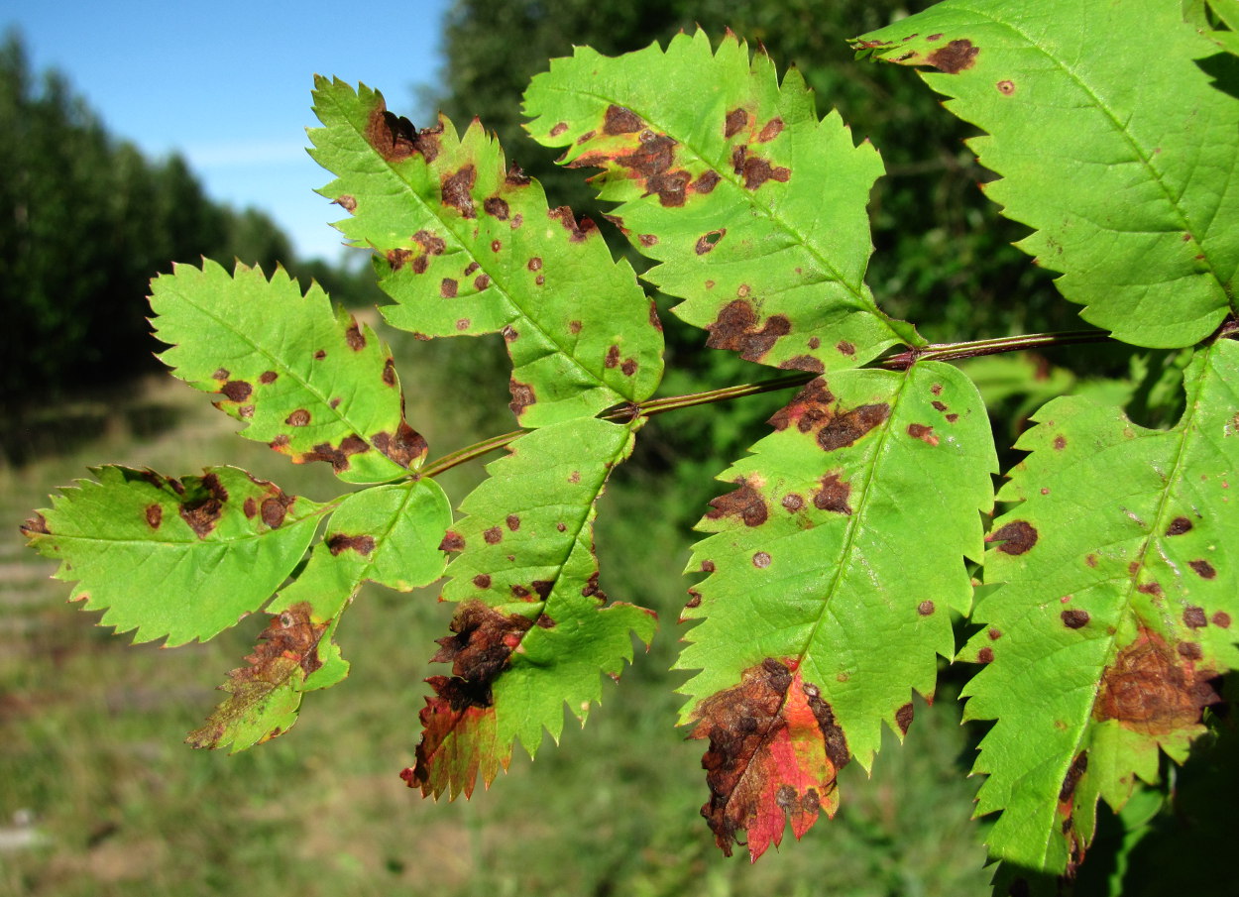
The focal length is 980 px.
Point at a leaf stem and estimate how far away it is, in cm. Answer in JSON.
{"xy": [791, 380], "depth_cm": 9.5}
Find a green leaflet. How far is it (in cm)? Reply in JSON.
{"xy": [837, 578], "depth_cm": 8.7}
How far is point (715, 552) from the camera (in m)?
0.09
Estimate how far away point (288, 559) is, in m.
0.10
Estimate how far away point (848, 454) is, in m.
0.09
